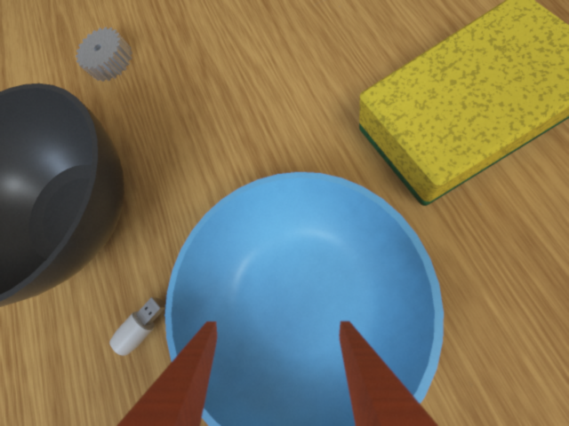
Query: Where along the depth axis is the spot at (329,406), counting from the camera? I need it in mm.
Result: 127 mm.
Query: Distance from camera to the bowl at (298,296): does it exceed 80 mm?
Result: Yes.
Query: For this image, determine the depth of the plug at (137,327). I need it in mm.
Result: 156 mm.
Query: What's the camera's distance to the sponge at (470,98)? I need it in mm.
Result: 132 mm.
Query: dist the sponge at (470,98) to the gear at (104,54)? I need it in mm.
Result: 233 mm.
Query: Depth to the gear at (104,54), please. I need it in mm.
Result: 217 mm.
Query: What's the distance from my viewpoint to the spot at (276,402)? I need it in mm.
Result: 132 mm.
